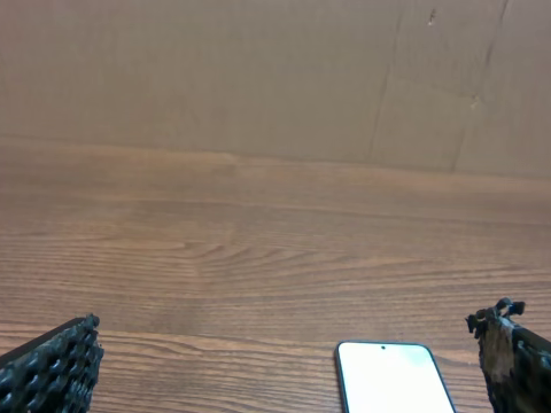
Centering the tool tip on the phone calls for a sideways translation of 83 mm right.
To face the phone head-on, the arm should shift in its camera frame down.
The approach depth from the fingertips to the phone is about 113 mm.
